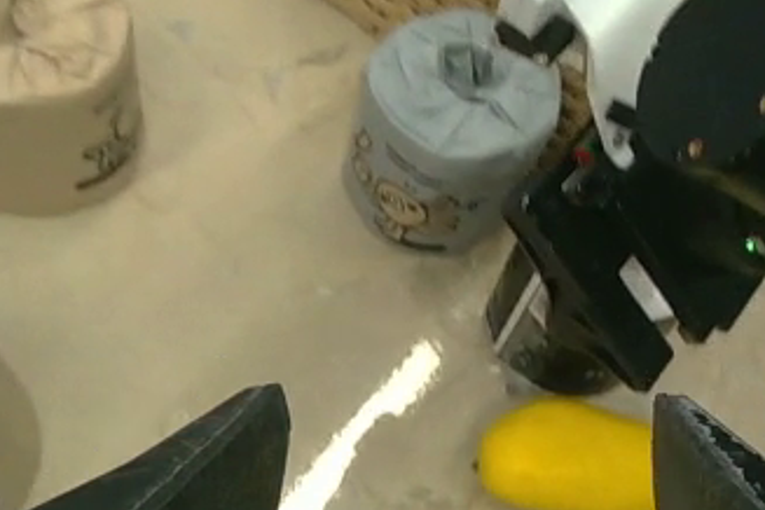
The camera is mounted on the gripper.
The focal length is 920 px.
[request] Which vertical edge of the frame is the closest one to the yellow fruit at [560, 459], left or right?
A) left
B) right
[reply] B
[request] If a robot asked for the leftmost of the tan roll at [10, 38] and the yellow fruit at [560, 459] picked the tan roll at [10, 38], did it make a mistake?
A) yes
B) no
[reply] B
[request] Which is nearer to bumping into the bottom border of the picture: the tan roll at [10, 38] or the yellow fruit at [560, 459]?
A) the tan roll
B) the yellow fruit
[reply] B
